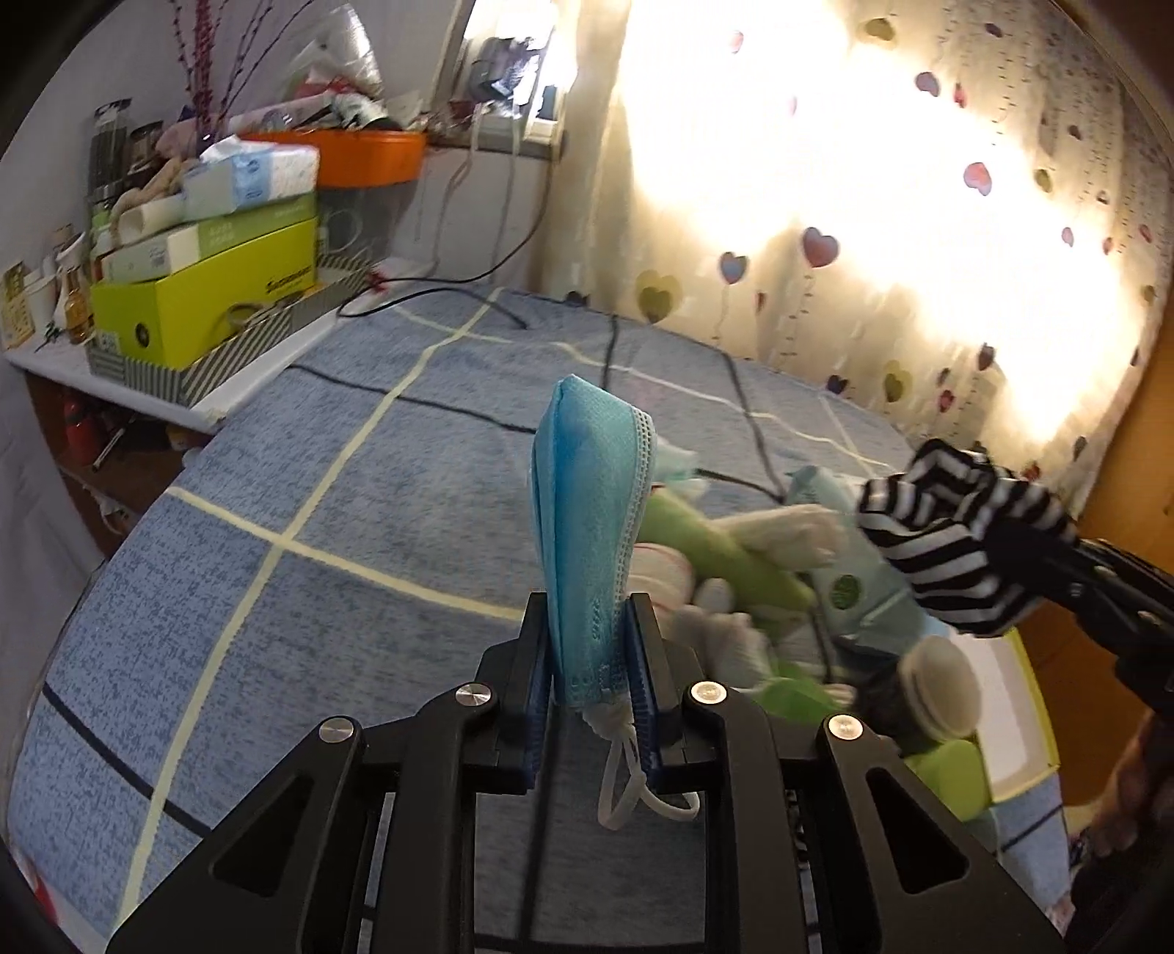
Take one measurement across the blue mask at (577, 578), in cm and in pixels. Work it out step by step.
True size ≈ 8.0 cm
Endpoints: (562, 703), (601, 389)
Size in the image = √((601 − 562)² + (703 − 389)²) = 316 px
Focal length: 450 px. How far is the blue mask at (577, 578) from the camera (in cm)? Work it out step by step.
Distance = focal length × true size ÷ size in the image = 450 × 8.0 ÷ 316 = 11.4 cm
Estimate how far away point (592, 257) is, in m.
0.552
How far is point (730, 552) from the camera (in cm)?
22.3
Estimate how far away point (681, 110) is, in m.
0.429
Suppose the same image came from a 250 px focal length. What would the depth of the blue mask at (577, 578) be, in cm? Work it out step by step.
Distance = focal length × true size ÷ size in the image = 250 × 8.0 ÷ 316 = 6.3 cm
